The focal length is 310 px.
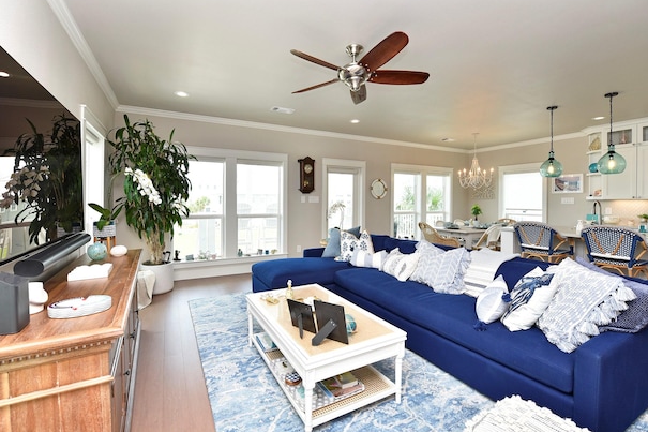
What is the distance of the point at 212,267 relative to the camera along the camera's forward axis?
5.17 meters

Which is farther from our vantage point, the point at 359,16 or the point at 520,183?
the point at 520,183

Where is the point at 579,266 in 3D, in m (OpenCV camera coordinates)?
(1.60, 0.31, 1.95)

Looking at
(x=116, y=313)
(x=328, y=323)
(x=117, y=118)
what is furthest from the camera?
(x=117, y=118)

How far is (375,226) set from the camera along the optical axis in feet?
22.3

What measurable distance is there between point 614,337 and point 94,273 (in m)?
2.92

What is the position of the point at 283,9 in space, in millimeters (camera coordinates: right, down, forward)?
(-285, -1446, 2195)

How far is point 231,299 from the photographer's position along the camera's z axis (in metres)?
4.00

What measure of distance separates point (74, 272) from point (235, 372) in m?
1.26

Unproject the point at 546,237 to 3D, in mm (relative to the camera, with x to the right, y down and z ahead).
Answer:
(2953, 284, 4137)

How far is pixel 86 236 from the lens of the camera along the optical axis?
218 cm

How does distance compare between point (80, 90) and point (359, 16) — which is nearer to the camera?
point (359, 16)

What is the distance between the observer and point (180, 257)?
16.5 ft

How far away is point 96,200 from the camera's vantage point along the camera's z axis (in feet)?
11.9

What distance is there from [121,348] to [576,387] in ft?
7.50

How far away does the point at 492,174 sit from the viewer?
24.5 ft

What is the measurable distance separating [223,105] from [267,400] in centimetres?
378

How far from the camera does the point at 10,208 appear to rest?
4.16 feet

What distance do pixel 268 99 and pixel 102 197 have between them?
236 cm

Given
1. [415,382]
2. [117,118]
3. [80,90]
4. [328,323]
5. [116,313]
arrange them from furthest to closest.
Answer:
[117,118] → [80,90] → [415,382] → [328,323] → [116,313]

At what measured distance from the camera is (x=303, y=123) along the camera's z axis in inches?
213

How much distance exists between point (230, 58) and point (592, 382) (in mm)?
3465

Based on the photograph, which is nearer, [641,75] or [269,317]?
[269,317]
